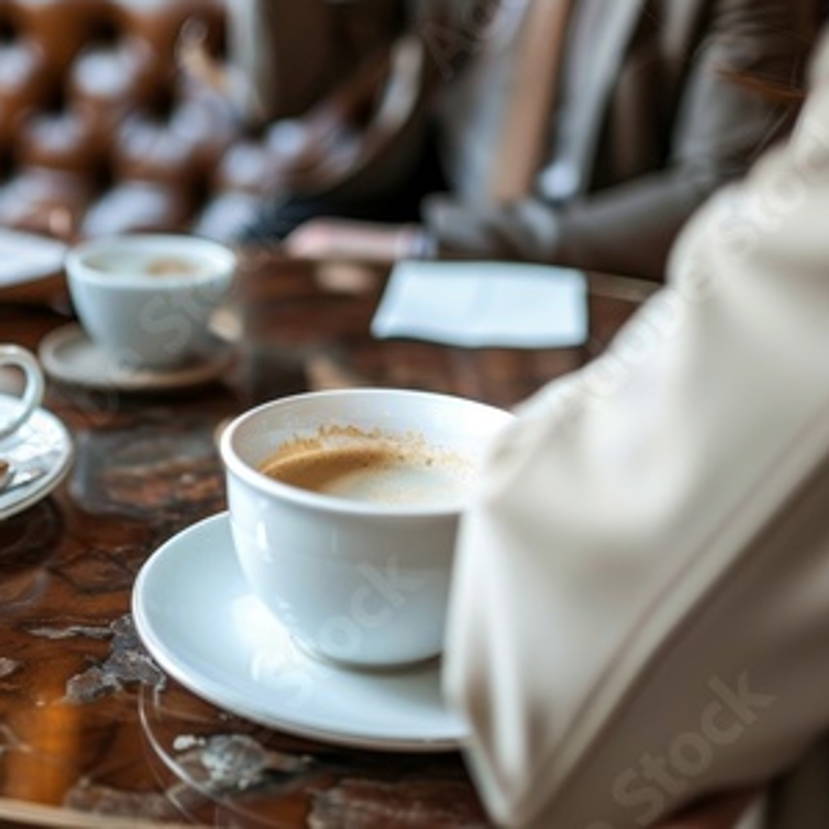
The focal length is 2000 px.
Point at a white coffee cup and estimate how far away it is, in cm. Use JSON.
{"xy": [355, 518], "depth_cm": 62.0}
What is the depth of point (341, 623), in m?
0.641
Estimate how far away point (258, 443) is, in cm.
68.3
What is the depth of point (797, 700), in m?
0.568
